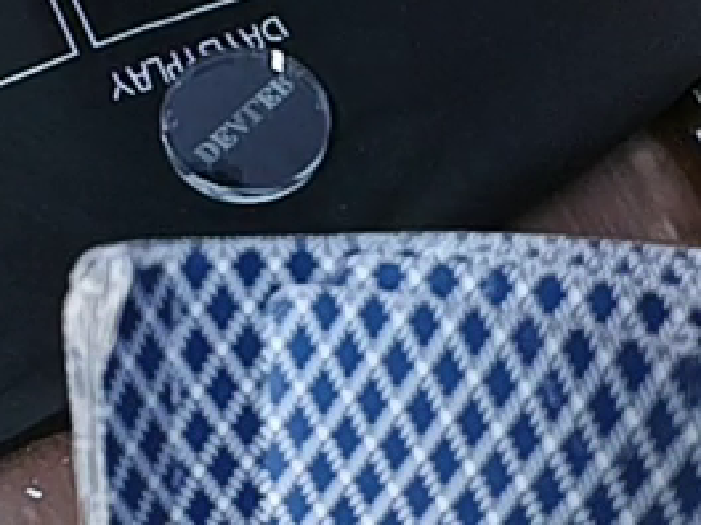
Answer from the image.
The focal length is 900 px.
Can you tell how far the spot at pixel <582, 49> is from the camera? about 33.2 centimetres
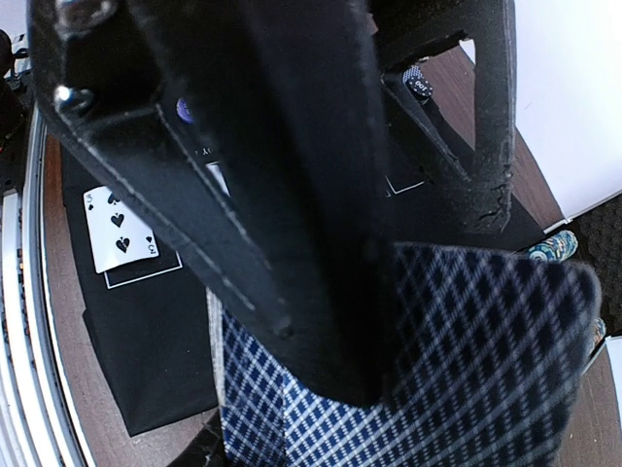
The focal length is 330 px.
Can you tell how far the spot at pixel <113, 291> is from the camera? about 24.5 centimetres
